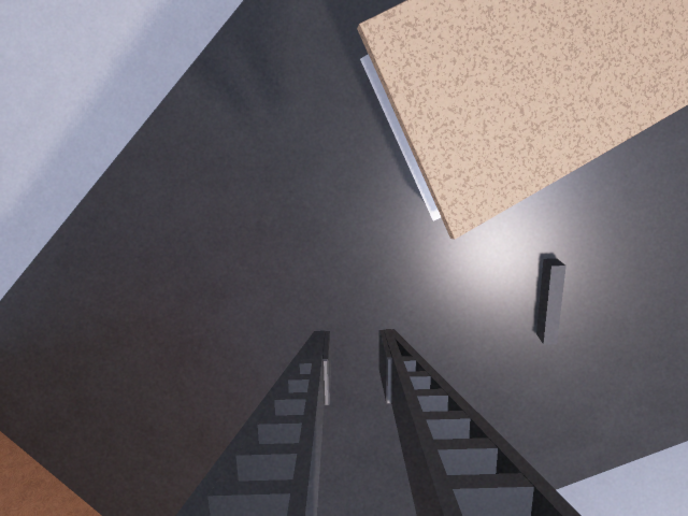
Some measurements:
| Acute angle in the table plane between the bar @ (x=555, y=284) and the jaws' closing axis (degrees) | 86 |
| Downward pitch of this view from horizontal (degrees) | 69 |
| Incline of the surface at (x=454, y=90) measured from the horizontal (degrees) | 22 |
